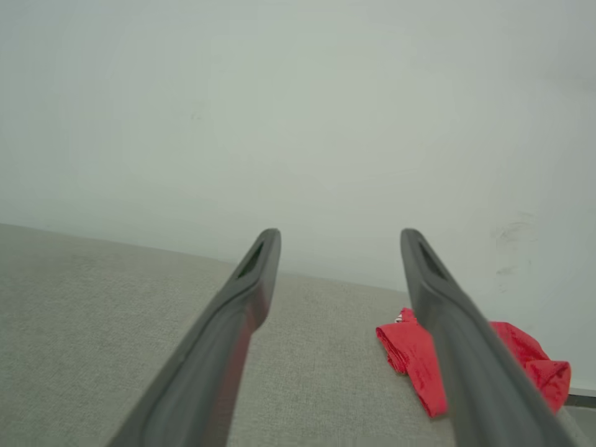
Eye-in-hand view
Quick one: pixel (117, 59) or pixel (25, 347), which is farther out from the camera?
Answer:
pixel (117, 59)
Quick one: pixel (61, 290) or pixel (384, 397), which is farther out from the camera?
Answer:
pixel (61, 290)
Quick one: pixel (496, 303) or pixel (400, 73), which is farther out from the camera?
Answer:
pixel (496, 303)
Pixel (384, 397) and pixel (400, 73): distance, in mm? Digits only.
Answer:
584
